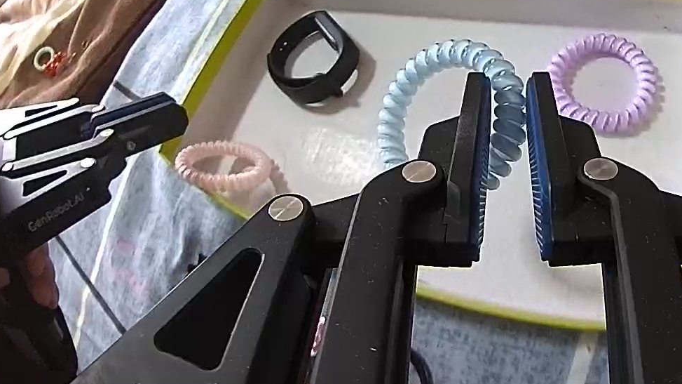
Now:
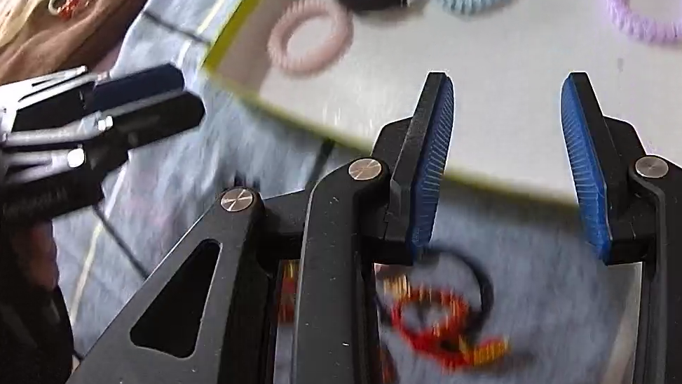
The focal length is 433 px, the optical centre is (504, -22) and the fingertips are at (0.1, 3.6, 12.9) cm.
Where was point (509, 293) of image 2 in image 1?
[447, 382]
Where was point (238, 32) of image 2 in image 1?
[194, 113]
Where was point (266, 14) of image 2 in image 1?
[217, 98]
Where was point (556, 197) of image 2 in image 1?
[489, 306]
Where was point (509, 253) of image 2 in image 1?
[446, 345]
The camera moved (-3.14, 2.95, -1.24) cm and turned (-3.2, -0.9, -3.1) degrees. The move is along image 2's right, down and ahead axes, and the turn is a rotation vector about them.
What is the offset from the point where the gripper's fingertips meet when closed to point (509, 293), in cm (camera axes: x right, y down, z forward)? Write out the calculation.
In image 1: (447, 382)
Lens distortion: too large to triangulate
Depth by eye ≈ 13.6 cm
Right of the camera ≈ 0.2 cm
Down from the camera ≈ 12.3 cm
Offset = (right, down, depth) - fingertips = (0.2, 12.3, 13.6) - (0.1, 3.6, 12.9) = (0.1, 8.7, 0.7) cm
Between the fingers? no
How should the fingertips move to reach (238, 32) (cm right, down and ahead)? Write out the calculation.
In image 1: (194, 113)
Lens distortion: too large to triangulate
Depth by eye ≈ 22.1 cm
Right of the camera ≈ -15.8 cm
Down from the camera ≈ 3.2 cm
Offset = (right, down, depth) - fingertips = (-15.8, 3.2, 22.1) - (0.1, 3.6, 12.9) = (-15.9, -0.4, 9.2) cm
Between the fingers? no
